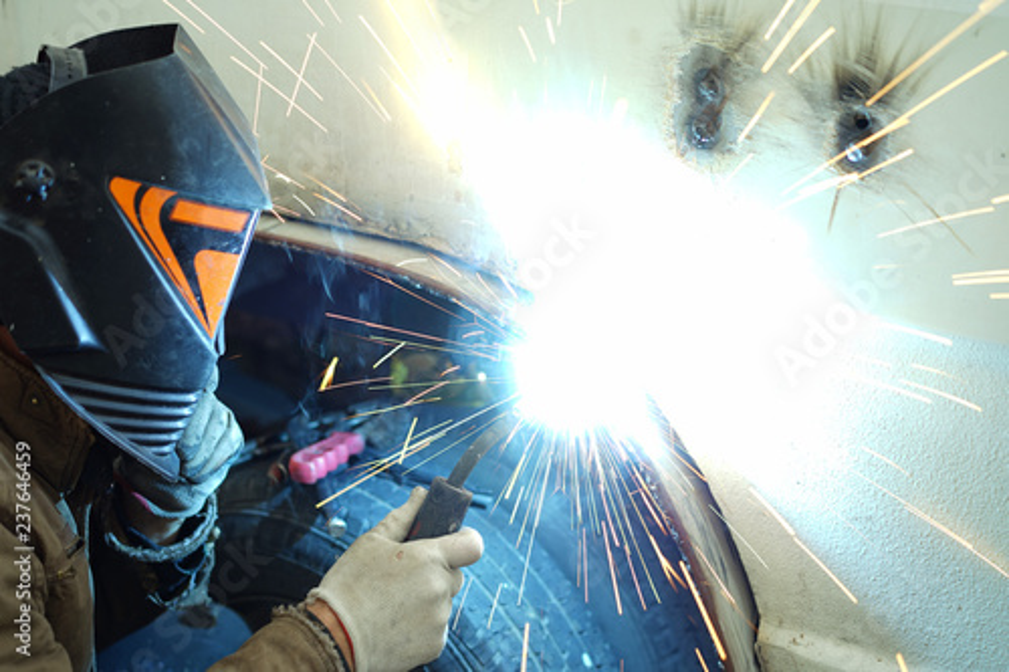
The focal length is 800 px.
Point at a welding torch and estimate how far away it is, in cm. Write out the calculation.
Pixel: (453, 489)
Opposite edges: (410, 539), (507, 414)
Size in the image = sqrt((507 - 410)**2 + (539 - 414)**2) = 158 px
Real size ~ 12.7 cm
Depth = focal length * real size / size in the image = 800 * 12.7 / 158 = 64.3 cm
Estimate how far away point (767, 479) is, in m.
0.62
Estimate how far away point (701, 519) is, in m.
0.61
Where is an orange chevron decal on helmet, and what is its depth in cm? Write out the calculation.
Pixel: (184, 249)
Opposite edges: (124, 178), (229, 293)
Size in the image = sqrt((229 - 124)**2 + (293 - 178)**2) = 156 px
Real size ~ 12.3 cm
Depth = focal length * real size / size in the image = 800 * 12.3 / 156 = 63.1 cm
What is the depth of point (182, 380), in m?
0.66
